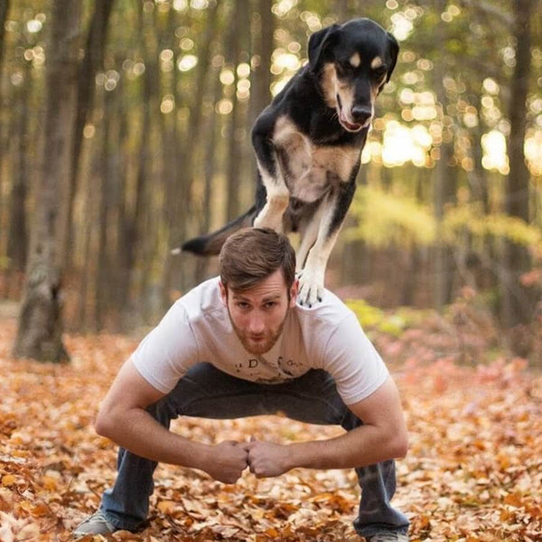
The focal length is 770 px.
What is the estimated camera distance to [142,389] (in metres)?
3.41

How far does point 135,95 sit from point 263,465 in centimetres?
1693

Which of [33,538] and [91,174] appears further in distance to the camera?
[91,174]

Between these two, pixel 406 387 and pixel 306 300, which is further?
pixel 406 387

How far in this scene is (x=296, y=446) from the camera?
338cm

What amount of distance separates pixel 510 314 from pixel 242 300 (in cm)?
975

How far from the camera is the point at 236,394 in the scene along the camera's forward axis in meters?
3.94

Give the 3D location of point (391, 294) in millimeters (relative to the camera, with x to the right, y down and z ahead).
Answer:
(4631, 919, 29469)

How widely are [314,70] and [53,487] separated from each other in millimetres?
2592

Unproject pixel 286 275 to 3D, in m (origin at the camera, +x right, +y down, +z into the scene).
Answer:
(0.07, 0.02, 3.28)

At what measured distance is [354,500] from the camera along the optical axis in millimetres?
4750

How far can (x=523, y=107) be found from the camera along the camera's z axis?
11703 mm

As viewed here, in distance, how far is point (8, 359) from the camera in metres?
9.51

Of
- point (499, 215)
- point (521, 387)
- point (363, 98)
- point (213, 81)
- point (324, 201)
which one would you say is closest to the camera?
point (363, 98)

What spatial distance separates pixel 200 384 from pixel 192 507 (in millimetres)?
856

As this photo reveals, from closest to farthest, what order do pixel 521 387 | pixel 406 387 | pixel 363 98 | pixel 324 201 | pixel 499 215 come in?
pixel 363 98 → pixel 324 201 → pixel 521 387 → pixel 406 387 → pixel 499 215

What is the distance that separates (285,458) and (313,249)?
1289 mm

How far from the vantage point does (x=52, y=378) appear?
8477 millimetres

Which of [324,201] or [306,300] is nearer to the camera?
[306,300]

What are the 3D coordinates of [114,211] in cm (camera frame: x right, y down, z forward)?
(-453, -171, 2220)

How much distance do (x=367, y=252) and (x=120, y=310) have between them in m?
13.6

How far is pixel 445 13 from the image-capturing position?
14.0 m

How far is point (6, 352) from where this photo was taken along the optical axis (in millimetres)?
10445
